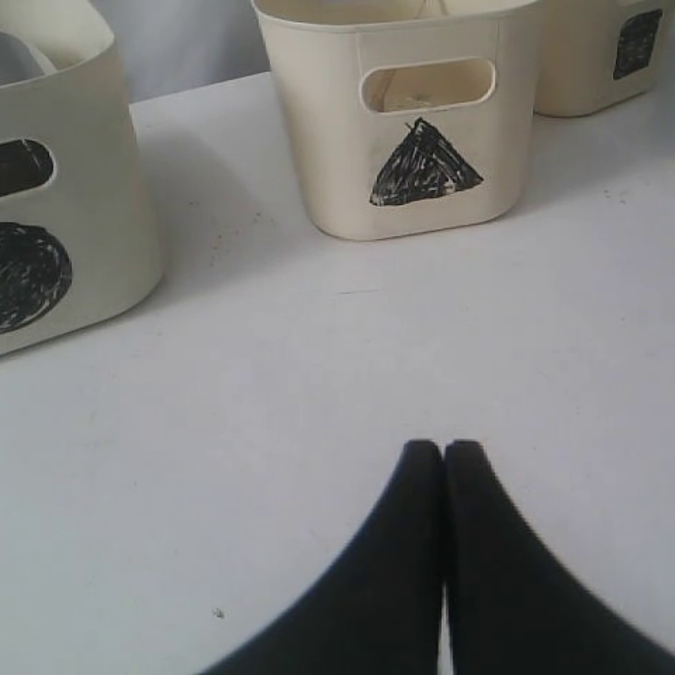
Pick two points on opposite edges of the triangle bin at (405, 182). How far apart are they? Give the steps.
Physical size ≈ 15.5 cm
Edges: (287, 120), (530, 120)
Size in the image = 530 - 287 = 243 px
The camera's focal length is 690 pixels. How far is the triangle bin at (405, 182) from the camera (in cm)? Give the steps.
Distance = focal length * physical size / size in the image = 690 * 15.5 / 243 = 44.0 cm
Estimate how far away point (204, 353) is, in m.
0.381
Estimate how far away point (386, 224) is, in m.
0.459
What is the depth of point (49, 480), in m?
0.311
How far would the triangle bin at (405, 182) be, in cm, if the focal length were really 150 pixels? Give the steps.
Distance = focal length * physical size / size in the image = 150 * 15.5 / 243 = 9.6 cm
